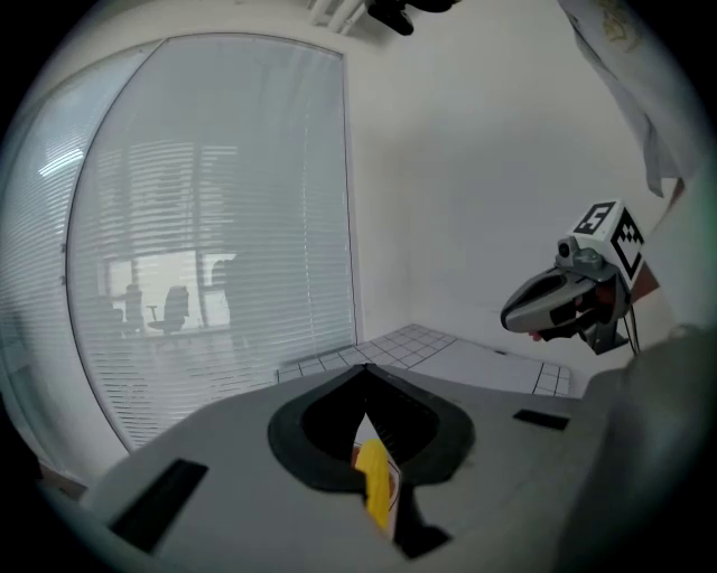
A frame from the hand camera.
Operator: What depth would a depth sensor at the camera report for the spot at pixel (394, 331)?
Robot: 69.4 cm
Operator: How far into the scene is the spot at pixel (474, 157), counting from the camera?
Robot: 42.2 cm
Operator: What distance is there between the spot at pixel (310, 266) and the spot at pixel (430, 321)?
Robot: 51.9 cm
Operator: Has the spot at pixel (427, 354) got more than 90 cm of space between it and the camera? (Y/N)
Robot: N
Operator: The spot at pixel (474, 157) and the spot at pixel (427, 354): distance?
Robot: 67.5 cm
